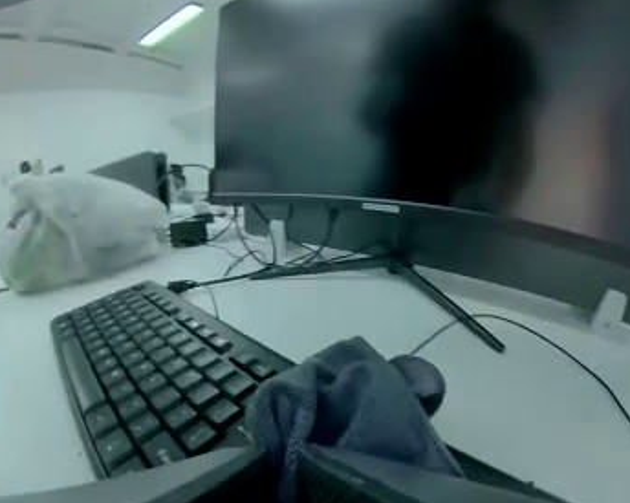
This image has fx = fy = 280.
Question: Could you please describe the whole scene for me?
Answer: This is a white desk with a large dark curved monitor, a black keyboard and several loose cables. A dark cloth sits in front by the gripper, next to a dark rounded object, and a pale plastic bag rests on the left. A ceiling light is visible in the background.

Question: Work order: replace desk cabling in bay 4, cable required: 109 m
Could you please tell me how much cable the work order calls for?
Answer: The work order calls for 109 m of cable.

Question: whats closer to the camera point column 129, row 171 or the keyboard at column 143, row 359
Answer: the keyboard at column 143, row 359

Question: Estimate how far from the lens the dark monitor at column 453, row 77 is. Answer in inches.
Answer: approximately 10.8 inches

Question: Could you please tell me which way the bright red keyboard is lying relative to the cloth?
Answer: The keyboard is black, not red; it's left of the cloth.

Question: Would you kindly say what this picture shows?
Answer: A gripper is at a dark grey-blue cloth on a white desk, with a black keyboard beside it and a large curved monitor behind.

